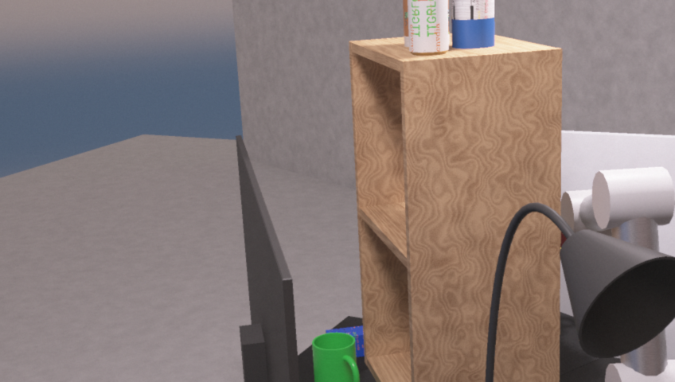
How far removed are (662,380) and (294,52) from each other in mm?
4750

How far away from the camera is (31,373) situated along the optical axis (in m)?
3.282

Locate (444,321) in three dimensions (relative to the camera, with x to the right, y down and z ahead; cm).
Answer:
(14.9, 18.1, 128.3)

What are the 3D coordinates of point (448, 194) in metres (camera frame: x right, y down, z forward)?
(0.149, 0.005, 1.239)

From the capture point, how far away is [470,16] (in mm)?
1271

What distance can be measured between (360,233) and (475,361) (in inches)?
12.82

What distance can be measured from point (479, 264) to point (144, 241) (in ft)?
12.023

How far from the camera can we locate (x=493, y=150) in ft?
4.061

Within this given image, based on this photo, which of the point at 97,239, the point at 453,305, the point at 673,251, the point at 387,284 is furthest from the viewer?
the point at 97,239

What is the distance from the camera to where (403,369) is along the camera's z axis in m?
1.543

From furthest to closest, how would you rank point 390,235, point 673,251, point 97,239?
point 97,239, point 673,251, point 390,235

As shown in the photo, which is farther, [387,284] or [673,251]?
[673,251]

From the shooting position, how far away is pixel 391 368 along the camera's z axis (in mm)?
1551

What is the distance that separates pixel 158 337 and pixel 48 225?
186.2 centimetres

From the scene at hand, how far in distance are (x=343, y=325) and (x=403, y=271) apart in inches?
10.22

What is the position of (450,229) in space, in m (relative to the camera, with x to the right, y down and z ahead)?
(0.152, 0.052, 1.252)

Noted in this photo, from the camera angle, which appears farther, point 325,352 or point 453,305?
point 325,352

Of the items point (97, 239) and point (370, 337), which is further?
point (97, 239)

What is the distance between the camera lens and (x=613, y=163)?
182.1 centimetres

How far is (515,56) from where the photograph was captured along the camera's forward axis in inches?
47.73

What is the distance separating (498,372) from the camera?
132.1 centimetres

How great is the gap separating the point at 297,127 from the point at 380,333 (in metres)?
4.370

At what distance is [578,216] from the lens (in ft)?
4.697
